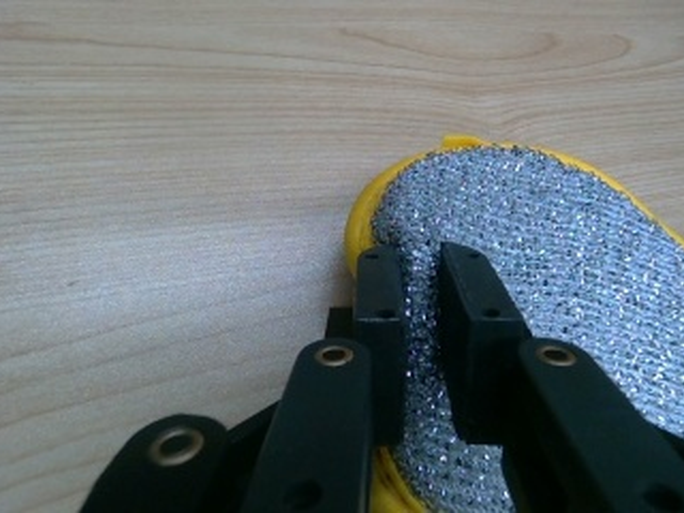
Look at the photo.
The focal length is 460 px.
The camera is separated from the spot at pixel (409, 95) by 0.168 m.
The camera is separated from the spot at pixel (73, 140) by 0.137 m.
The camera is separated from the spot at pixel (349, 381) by 0.065 m.
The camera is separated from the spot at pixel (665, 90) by 0.199 m.
